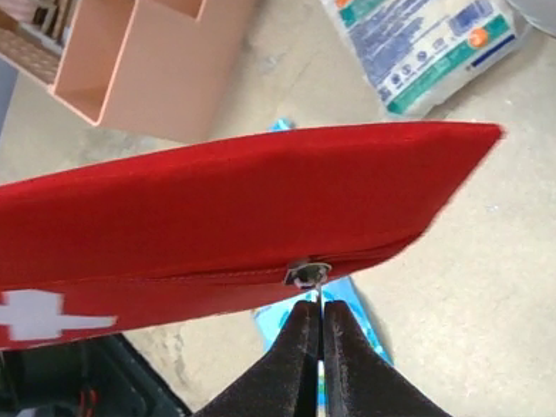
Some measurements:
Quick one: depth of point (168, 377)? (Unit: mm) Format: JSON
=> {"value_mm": 478}
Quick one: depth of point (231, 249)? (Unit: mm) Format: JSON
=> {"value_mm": 119}
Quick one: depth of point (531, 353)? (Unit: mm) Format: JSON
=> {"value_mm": 296}
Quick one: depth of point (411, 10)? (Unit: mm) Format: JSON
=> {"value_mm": 344}
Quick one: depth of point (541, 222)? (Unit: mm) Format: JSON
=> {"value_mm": 298}
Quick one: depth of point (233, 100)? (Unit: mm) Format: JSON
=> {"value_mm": 448}
